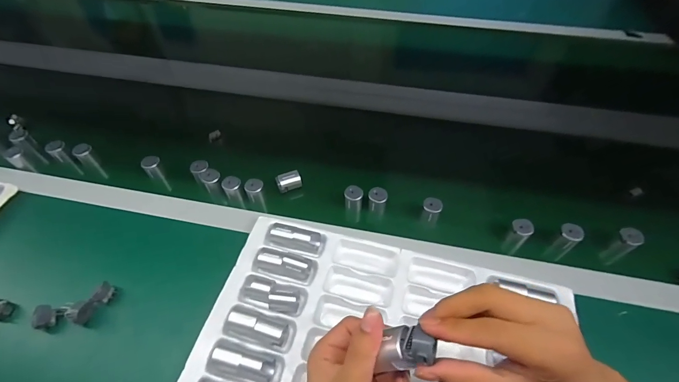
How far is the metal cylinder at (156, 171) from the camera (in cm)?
61.5
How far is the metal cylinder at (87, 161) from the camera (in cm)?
63.4
